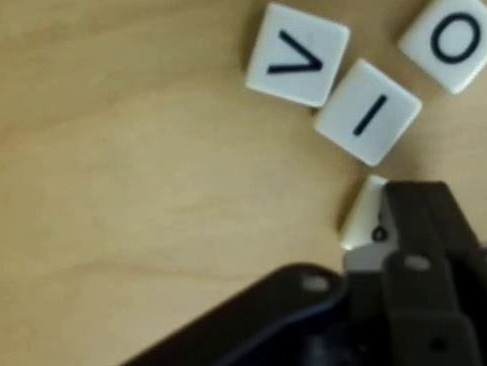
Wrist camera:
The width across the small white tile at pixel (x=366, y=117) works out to 1.8 centimeters.
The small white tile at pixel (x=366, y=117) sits 16.2 centimeters from the camera.
